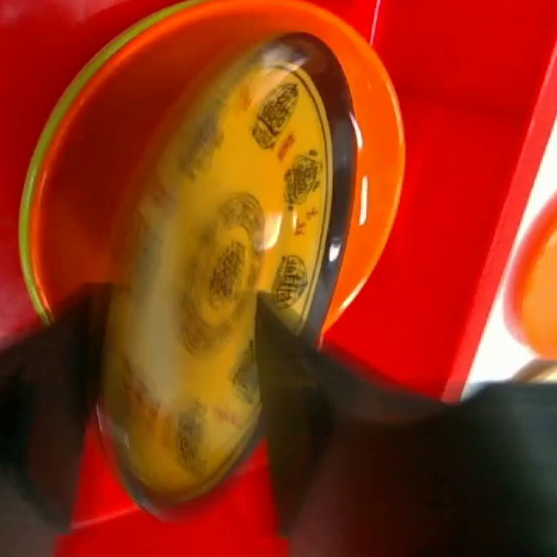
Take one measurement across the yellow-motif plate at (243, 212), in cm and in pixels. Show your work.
Real size ≈ 12.3 cm
Edge pixels: (164, 505), (293, 36)
Size in pixels = √((293 − 164)² + (505 − 36)²) = 486 px
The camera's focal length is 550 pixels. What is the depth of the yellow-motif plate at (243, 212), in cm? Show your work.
Depth = focal length × real size / size in pixels = 550 × 12.3 / 486 = 13.9 cm
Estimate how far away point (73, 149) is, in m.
0.16
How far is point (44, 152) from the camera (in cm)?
15.5
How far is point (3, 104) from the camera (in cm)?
17.3
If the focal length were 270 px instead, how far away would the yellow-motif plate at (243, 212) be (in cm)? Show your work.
Depth = focal length × real size / size in pixels = 270 × 12.3 / 486 = 6.8 cm
